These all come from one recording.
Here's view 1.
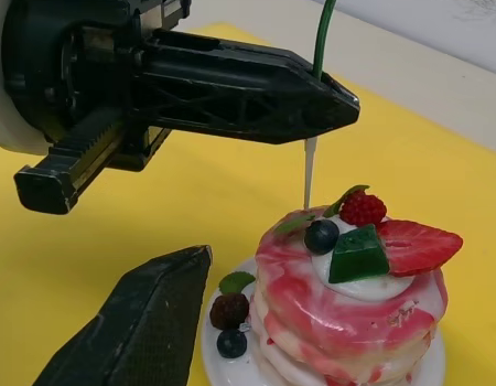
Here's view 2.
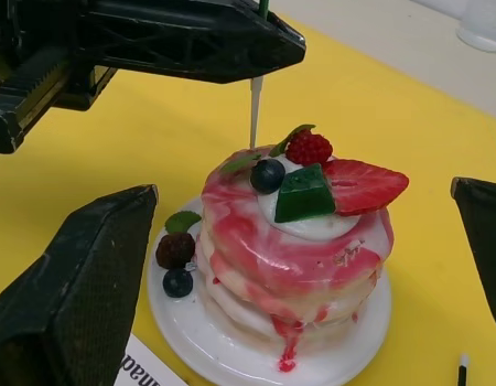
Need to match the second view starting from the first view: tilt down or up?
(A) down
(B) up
(A)
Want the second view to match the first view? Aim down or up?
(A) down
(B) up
(B)
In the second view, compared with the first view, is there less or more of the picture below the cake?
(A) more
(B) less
(A)
